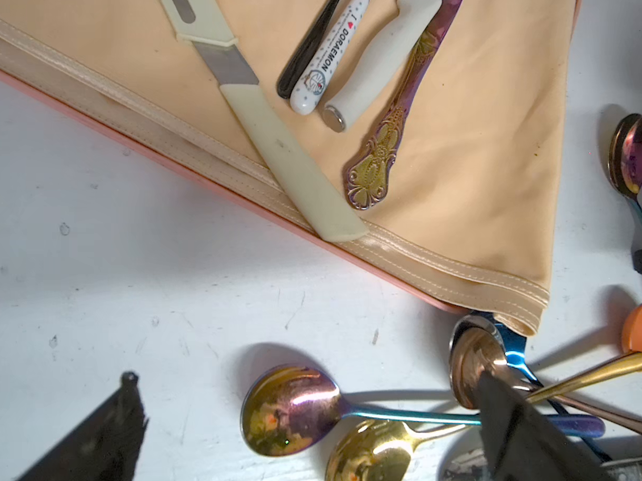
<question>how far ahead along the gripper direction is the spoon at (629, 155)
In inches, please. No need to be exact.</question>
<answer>7 inches</answer>
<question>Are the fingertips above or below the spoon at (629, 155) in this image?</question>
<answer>below</answer>
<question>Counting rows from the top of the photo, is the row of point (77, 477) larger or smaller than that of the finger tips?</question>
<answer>larger</answer>
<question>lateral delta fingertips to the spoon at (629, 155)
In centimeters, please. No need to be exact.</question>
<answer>right 23 centimeters</answer>
